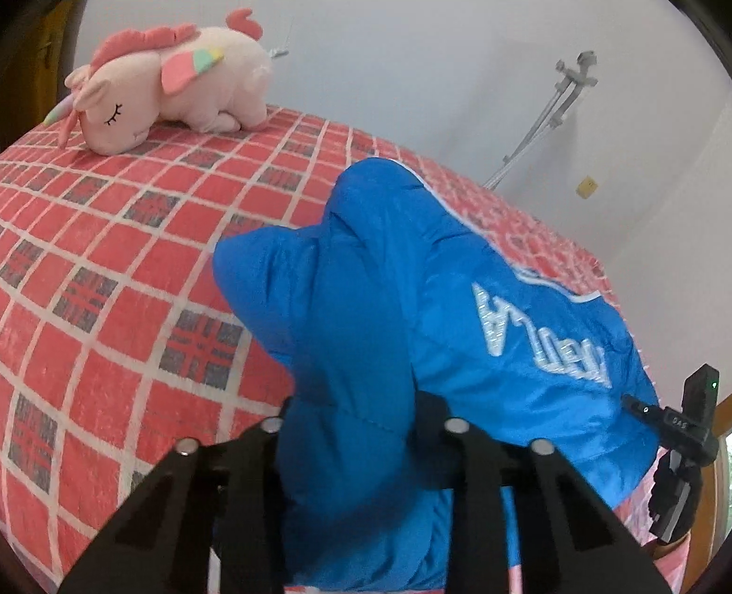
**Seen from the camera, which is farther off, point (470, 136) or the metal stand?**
point (470, 136)

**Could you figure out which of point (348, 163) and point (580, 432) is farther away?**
point (348, 163)

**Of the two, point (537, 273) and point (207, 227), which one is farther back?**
point (537, 273)

